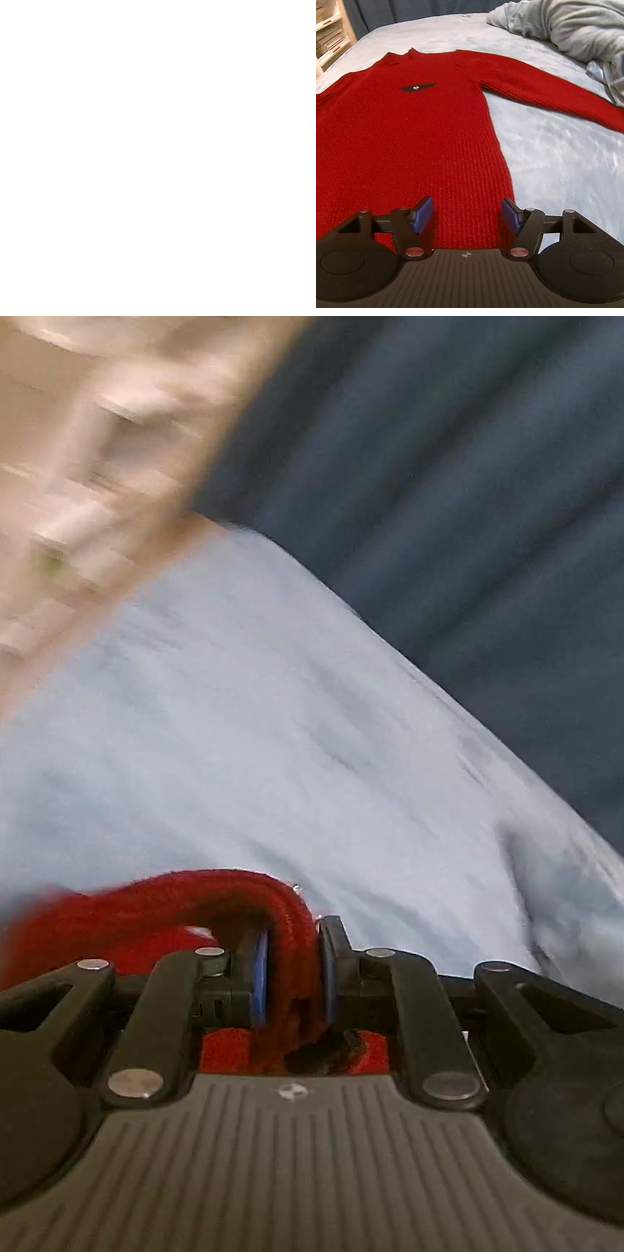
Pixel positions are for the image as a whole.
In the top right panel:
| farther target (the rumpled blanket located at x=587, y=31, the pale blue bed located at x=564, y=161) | The rumpled blanket. |
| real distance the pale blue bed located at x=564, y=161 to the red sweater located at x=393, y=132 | 25.7 cm. |
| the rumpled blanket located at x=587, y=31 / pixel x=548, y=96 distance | 31.6 cm. |
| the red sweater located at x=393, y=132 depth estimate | 24.7 cm. |
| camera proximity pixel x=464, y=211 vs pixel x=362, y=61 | Pixel x=464, y=211. |
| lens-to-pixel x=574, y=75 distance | 40.0 cm. |
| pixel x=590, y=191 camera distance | 20.4 cm. |
